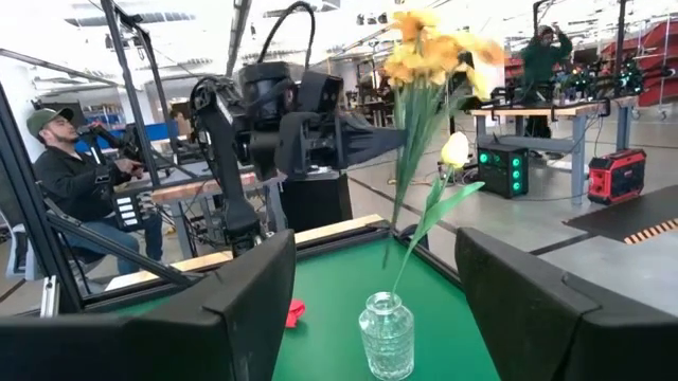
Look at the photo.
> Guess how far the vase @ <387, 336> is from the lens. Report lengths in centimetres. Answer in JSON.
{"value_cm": 43.9}
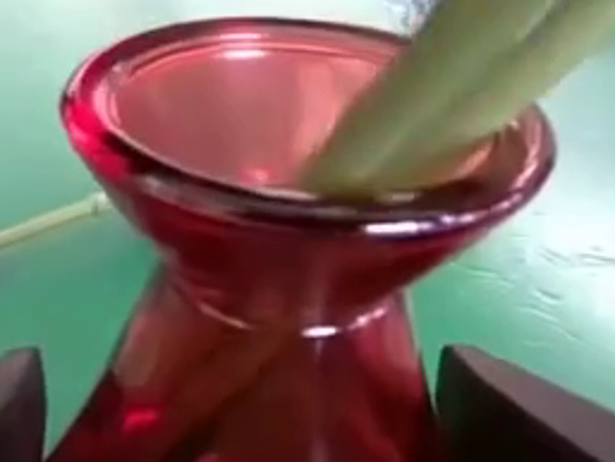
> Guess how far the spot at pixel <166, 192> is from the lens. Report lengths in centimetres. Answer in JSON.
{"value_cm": 7.1}
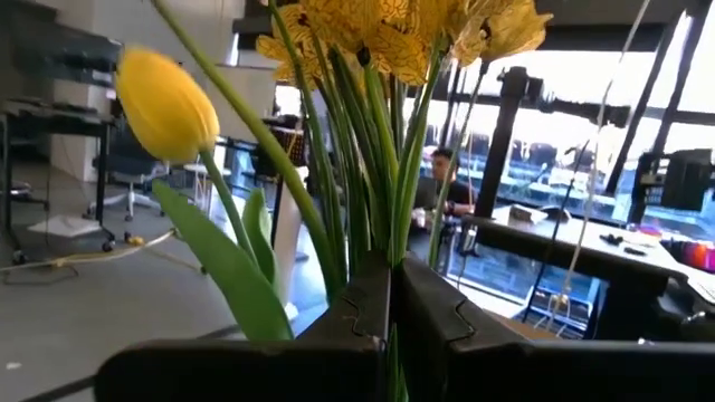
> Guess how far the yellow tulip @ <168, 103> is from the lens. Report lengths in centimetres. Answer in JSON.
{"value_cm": 14.5}
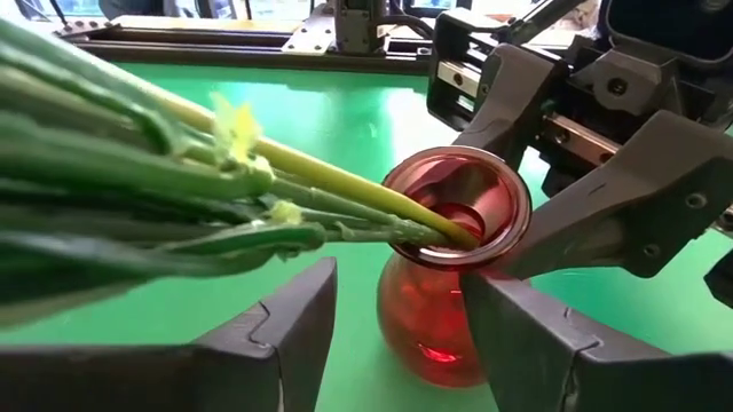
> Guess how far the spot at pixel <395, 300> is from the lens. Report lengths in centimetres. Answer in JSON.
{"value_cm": 13.5}
